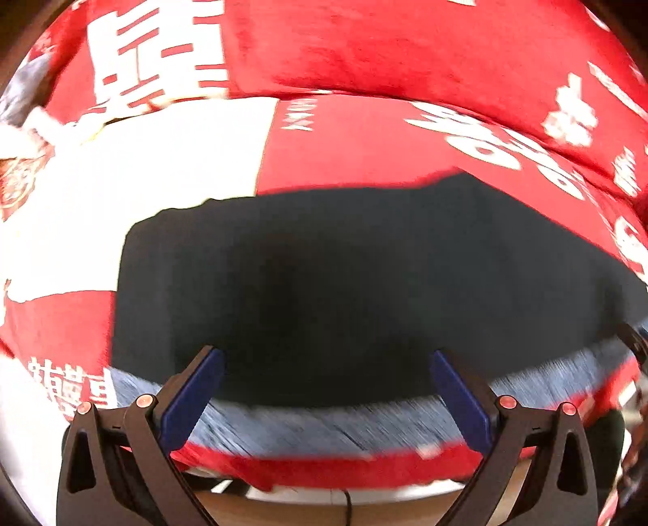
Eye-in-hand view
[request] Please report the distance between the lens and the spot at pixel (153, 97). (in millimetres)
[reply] 300 mm
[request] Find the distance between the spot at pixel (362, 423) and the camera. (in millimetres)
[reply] 132 mm
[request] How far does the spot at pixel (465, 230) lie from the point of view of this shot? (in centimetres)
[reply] 17.4 cm
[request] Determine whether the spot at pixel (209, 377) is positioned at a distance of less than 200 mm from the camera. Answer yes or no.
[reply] Yes
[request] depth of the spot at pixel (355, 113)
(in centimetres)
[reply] 29.9 cm
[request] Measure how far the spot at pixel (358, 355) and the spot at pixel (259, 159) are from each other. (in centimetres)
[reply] 22.2 cm
